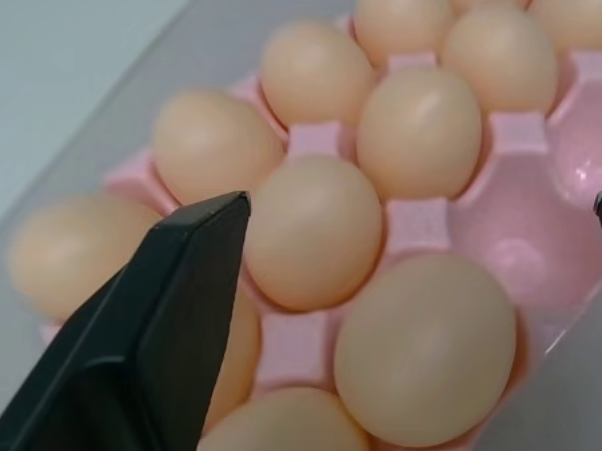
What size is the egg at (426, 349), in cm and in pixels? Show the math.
Actual span ≈ 4.4 cm
Endpoints: (382, 438), (471, 261)
Span in pixels = sqrt((471 - 382)^2 + (438 - 261)^2) = 198 px
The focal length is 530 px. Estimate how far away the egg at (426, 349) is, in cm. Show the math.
Depth = focal length * actual span / span in pixels = 530 * 4.4 / 198 = 11.8 cm
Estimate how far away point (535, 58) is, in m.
0.167
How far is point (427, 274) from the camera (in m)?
0.121
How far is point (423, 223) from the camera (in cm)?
14.3
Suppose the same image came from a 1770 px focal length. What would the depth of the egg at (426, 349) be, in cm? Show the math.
Depth = focal length * actual span / span in pixels = 1770 * 4.4 / 198 = 39.3 cm
